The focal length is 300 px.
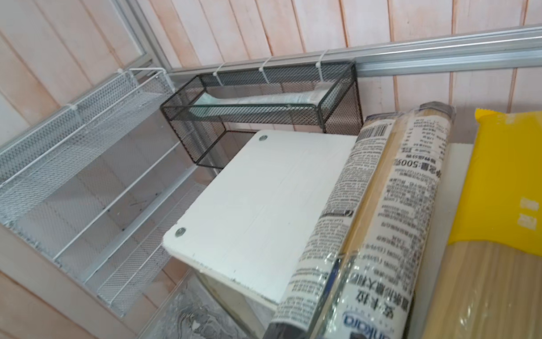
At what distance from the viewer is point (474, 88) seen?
0.40 meters

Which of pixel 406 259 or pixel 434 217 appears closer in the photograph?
pixel 406 259

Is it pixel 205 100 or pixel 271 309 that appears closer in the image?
pixel 271 309

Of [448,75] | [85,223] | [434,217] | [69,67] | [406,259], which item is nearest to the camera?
[406,259]

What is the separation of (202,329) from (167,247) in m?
0.40

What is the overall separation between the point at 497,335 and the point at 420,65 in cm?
32.1

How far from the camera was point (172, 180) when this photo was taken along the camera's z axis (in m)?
0.74

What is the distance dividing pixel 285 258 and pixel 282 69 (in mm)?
321

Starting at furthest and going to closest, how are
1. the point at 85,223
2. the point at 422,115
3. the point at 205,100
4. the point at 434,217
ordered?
the point at 85,223
the point at 205,100
the point at 422,115
the point at 434,217

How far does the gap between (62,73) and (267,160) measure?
0.45m

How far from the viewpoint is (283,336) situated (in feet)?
0.57

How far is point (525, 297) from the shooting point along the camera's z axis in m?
0.15

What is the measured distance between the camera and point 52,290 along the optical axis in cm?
58.3

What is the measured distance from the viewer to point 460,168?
0.25m

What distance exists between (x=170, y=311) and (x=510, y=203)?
0.70m

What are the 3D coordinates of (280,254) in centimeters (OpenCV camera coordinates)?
(0.8, 6.8, 25.4)

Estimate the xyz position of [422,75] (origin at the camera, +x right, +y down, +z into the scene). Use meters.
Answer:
(0.216, -0.124, 0.425)

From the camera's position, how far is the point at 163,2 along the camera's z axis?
1.939 feet

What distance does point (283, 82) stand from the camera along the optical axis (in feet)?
1.63

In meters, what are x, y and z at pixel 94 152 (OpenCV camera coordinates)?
(-0.289, -0.025, 0.501)

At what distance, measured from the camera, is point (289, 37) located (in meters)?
0.50

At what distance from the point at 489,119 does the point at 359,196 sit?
13.9cm
